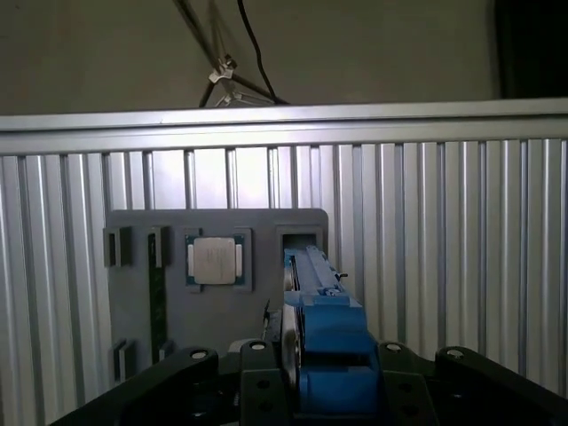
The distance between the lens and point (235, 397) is 0.11 meters.
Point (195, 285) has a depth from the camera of 0.32 meters.
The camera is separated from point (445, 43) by 1.10 meters.
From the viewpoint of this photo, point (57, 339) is 0.34 meters away.
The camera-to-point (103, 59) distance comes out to 1.11 meters.
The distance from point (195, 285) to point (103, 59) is 1.10 meters.
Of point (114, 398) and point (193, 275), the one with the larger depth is point (193, 275).
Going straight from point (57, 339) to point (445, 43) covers 1.25 meters.
